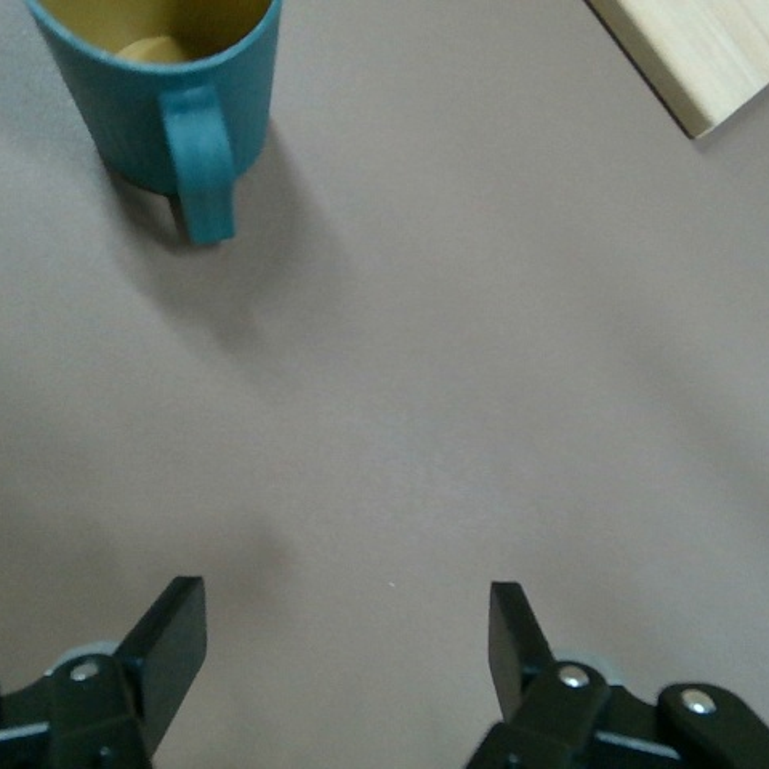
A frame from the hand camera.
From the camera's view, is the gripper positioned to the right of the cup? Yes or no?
Yes
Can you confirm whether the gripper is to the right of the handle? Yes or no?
Yes
